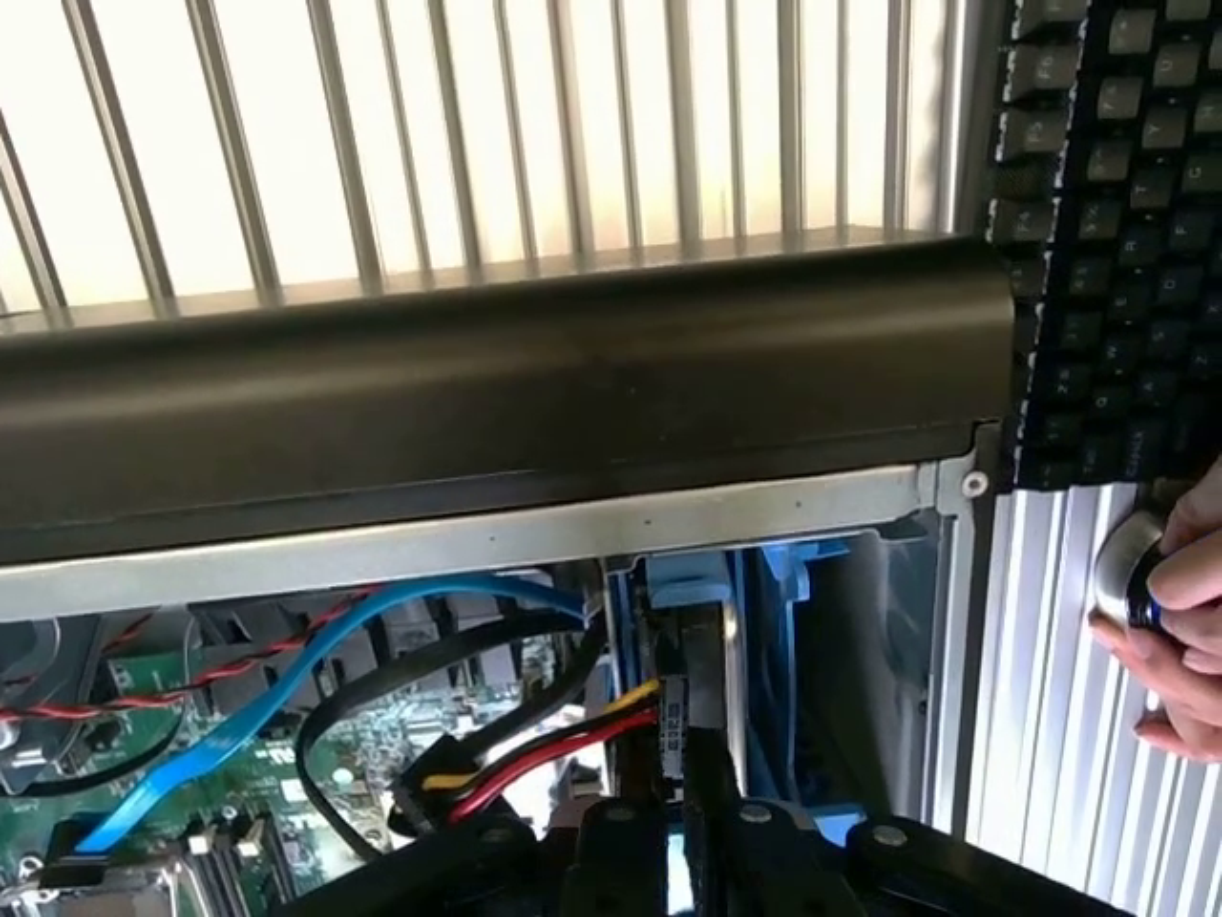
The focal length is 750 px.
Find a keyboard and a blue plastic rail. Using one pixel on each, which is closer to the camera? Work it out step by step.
Keyboard: pixel (1125, 228), depth ≈ 26.4 cm
Blue plastic rail: pixel (692, 575), depth ≈ 15.5 cm
Compare the depths: 15.5 < 26.4
Closer: blue plastic rail
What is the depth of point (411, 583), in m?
0.190
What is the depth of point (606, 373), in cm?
12.8
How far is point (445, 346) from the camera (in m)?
0.127
